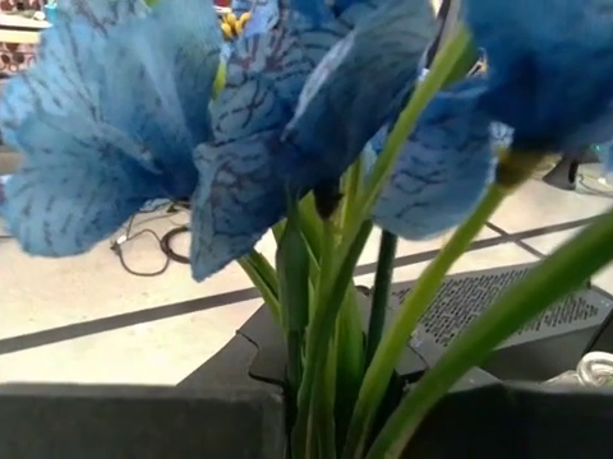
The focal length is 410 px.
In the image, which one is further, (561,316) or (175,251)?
(175,251)

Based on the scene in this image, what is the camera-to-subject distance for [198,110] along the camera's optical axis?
0.089 meters

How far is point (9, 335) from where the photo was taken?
1323 millimetres

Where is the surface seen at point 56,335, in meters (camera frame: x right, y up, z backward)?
(-0.866, -0.370, -1.361)

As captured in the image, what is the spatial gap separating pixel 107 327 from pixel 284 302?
156.6 centimetres

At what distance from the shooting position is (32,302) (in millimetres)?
1466

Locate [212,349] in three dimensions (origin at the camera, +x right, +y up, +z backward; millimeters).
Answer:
(-335, -428, -1443)

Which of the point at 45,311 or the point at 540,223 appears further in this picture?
the point at 540,223

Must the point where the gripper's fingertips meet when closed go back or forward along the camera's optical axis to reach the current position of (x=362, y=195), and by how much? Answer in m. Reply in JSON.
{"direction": "back", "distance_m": 0.024}

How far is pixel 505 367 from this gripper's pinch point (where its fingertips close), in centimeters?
84.7

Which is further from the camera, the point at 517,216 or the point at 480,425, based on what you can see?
the point at 517,216

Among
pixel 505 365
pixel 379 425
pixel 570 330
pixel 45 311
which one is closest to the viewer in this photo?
pixel 379 425

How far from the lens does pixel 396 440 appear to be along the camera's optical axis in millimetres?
62

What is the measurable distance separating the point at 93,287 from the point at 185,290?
36.5 centimetres

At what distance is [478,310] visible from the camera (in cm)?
95.3

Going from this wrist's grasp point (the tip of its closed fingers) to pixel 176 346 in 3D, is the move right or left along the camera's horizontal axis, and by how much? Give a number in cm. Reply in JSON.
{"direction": "left", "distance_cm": 46.0}

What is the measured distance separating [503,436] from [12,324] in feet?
5.664

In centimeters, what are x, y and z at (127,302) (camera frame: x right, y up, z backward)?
(-70.3, -28.7, -156.5)

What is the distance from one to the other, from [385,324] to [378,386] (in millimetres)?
13

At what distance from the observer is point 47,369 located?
1243 mm

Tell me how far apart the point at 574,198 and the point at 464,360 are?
389.9 cm

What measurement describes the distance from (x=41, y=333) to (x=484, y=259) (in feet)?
6.920

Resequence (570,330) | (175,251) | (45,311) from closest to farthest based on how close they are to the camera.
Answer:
(570,330), (45,311), (175,251)

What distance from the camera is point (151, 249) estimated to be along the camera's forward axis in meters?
1.891

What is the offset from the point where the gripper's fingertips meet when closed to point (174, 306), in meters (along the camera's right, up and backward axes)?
(-0.523, -0.284, -1.480)

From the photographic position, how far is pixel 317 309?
0.278ft

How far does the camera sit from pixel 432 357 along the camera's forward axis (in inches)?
2.64
